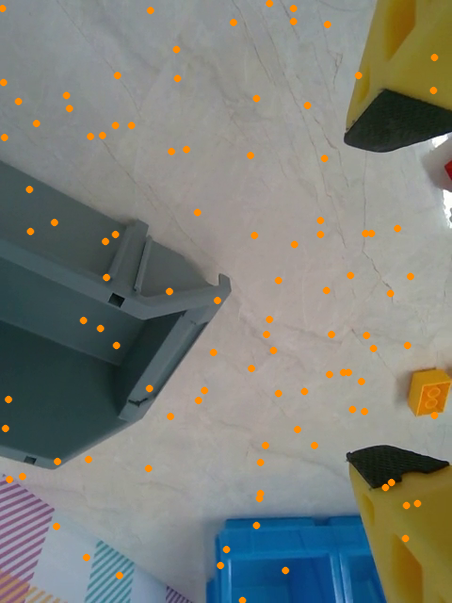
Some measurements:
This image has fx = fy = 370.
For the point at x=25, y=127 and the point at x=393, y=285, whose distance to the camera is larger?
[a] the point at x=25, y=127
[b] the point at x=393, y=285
b
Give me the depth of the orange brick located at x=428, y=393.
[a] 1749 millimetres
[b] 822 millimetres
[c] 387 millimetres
c
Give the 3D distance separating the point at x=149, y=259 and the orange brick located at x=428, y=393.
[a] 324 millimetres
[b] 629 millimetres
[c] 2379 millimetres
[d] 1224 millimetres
a
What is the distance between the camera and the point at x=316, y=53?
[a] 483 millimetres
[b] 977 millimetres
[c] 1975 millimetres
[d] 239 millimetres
d
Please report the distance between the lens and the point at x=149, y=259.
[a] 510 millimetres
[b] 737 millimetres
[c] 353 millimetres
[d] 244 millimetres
d
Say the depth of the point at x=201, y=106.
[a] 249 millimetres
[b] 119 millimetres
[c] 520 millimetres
a
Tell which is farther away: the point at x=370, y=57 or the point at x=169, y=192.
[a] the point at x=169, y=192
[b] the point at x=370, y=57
a
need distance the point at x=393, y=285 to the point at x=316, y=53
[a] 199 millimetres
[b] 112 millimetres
a
